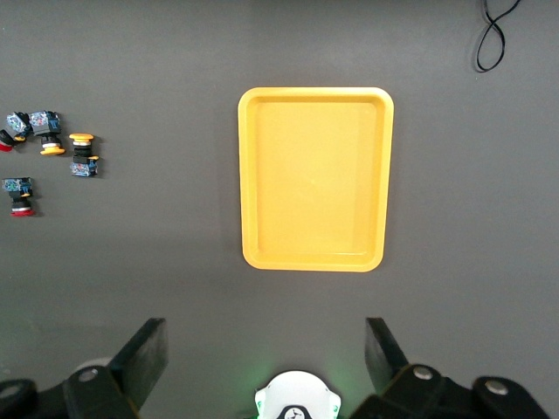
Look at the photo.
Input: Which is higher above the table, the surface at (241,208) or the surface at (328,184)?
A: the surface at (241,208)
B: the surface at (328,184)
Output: A
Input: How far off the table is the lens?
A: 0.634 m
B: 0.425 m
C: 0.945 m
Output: A
